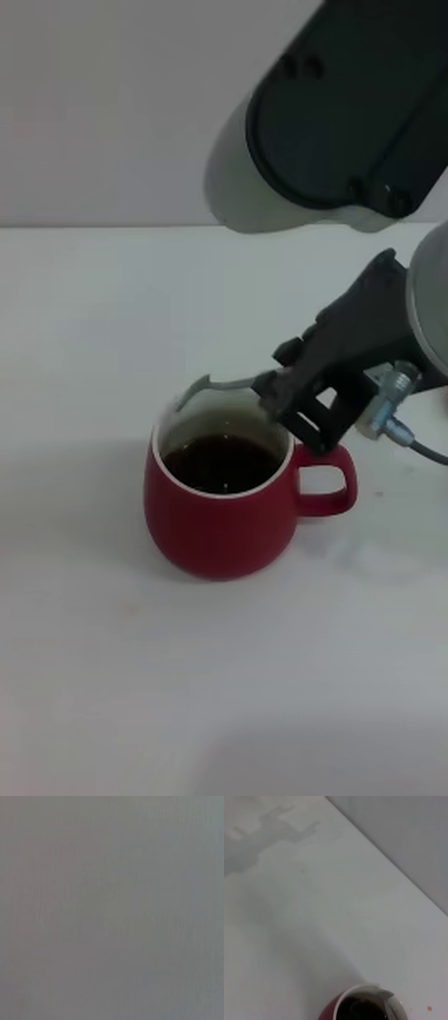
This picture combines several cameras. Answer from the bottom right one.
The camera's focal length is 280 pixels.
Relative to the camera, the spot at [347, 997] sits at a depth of 32.3 cm.
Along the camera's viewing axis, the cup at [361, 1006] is 33.8 cm out.
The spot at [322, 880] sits 48.3 cm from the camera.
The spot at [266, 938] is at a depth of 39.3 cm.
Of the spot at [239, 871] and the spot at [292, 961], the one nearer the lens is the spot at [292, 961].
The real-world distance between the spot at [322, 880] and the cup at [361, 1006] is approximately 22.6 cm.
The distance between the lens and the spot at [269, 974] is 36.4 cm.
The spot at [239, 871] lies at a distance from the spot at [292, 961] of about 17.7 cm.
